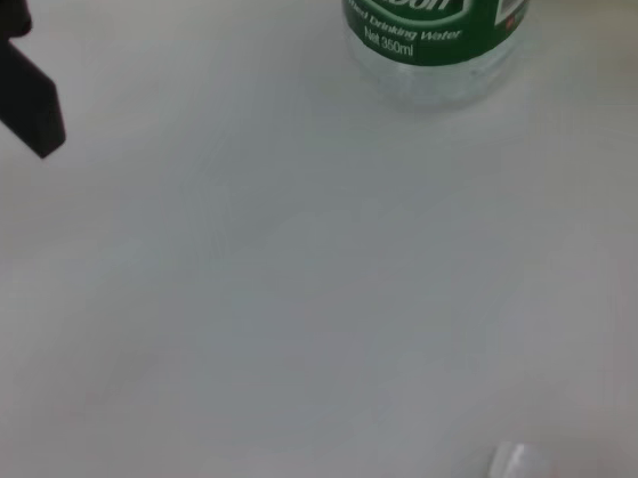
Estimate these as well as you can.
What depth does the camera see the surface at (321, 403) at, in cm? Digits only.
22.7
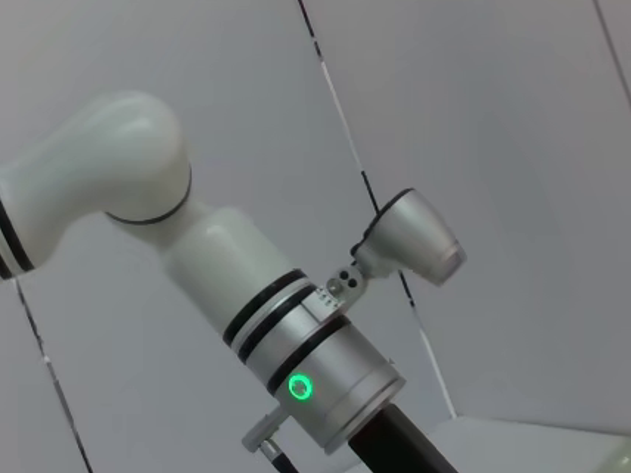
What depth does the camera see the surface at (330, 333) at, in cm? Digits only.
48.8
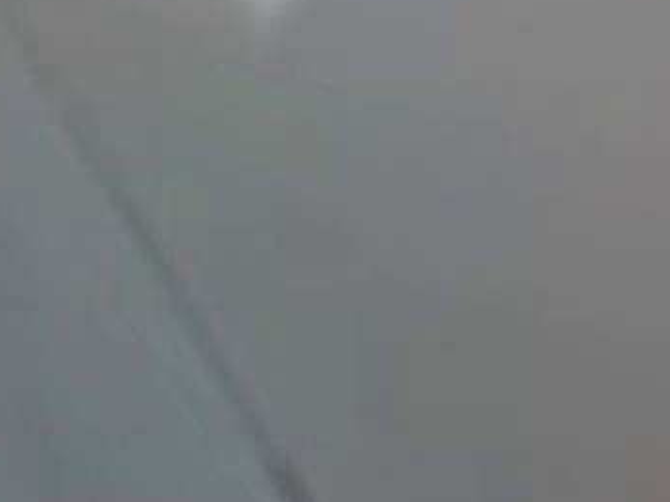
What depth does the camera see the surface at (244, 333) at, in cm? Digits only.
52.6
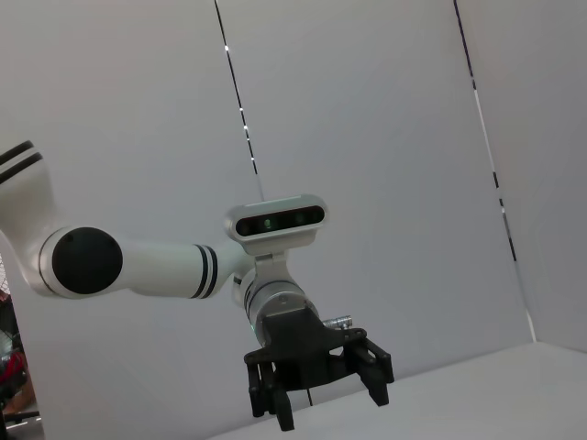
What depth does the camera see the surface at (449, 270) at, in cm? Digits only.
95.5
